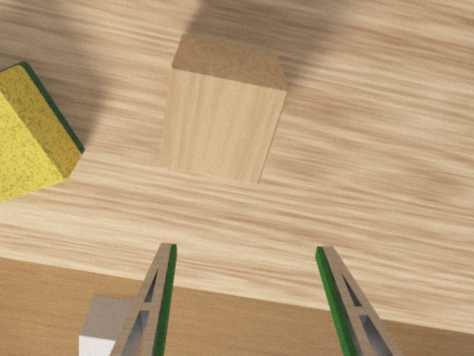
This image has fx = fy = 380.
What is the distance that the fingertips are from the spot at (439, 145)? 0.177 m away.
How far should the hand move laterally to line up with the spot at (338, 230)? About 0.079 m right.
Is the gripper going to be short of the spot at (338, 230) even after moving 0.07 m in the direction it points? yes
